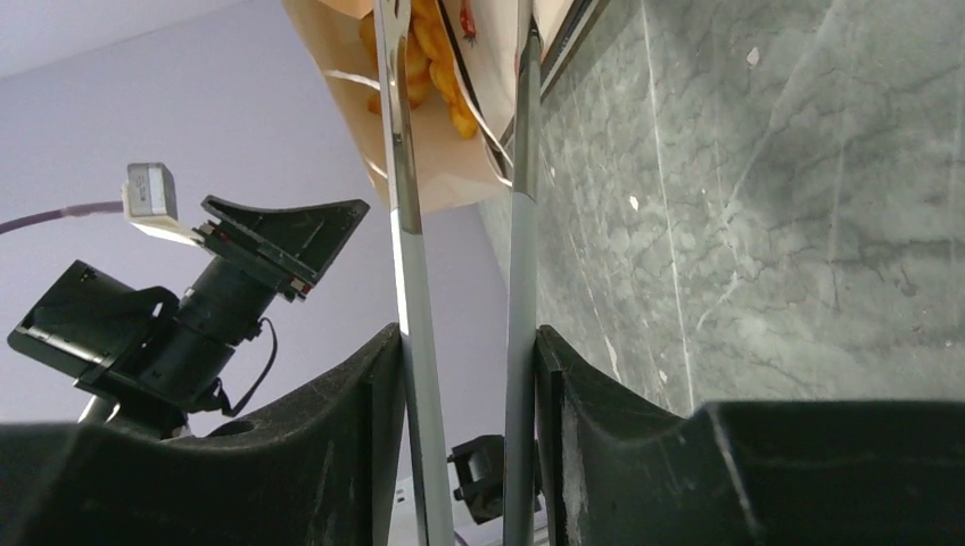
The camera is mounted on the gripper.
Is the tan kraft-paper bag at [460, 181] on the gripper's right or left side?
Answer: Left.
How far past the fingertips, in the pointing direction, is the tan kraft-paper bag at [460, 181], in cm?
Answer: 29.3 centimeters.
